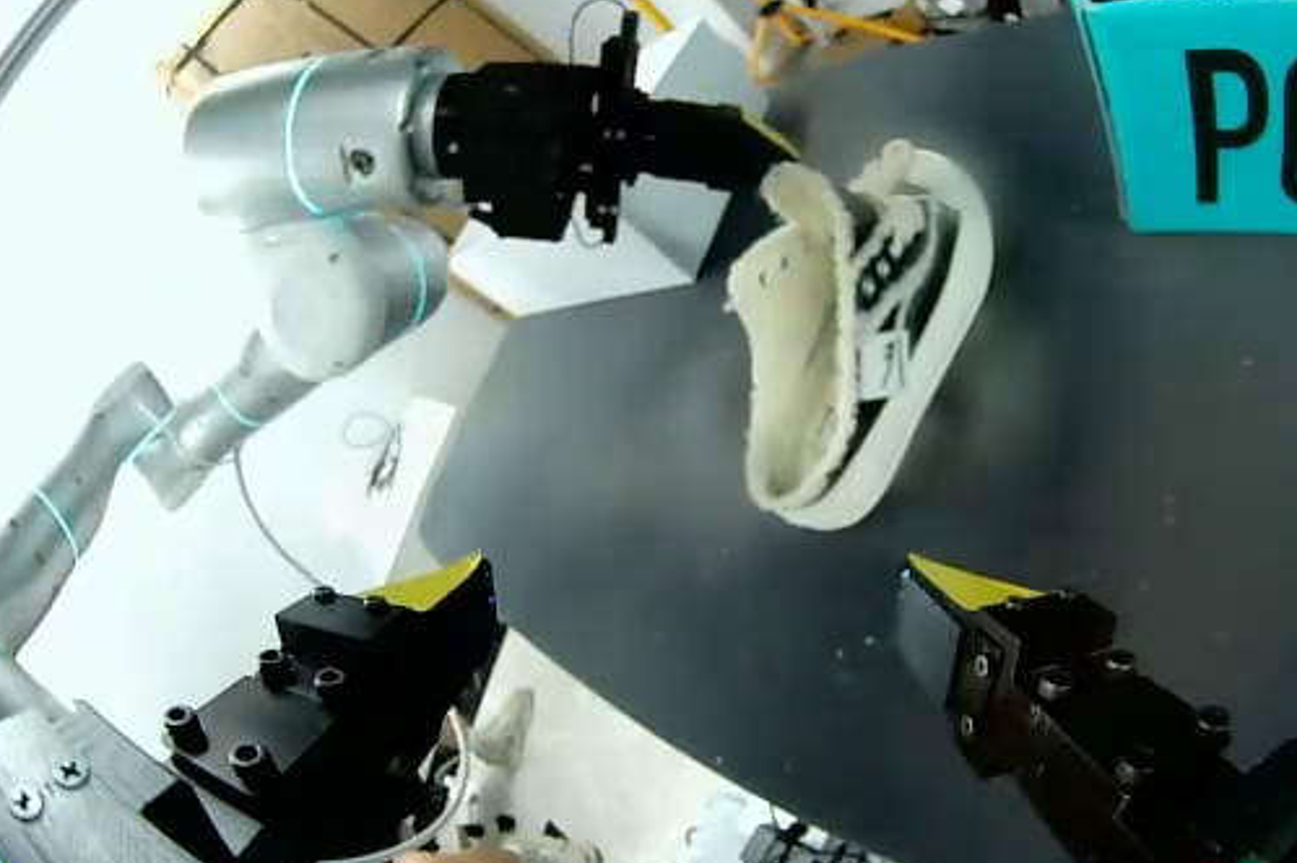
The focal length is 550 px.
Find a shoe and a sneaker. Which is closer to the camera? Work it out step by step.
Shoe: at (497, 744), depth ≈ 135.1 cm
Sneaker: at (856, 302), depth ≈ 26.5 cm
Compare the depths: 26.5 < 135.1
Closer: sneaker
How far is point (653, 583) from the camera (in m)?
0.373
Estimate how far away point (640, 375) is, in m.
0.509
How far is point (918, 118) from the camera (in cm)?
43.1
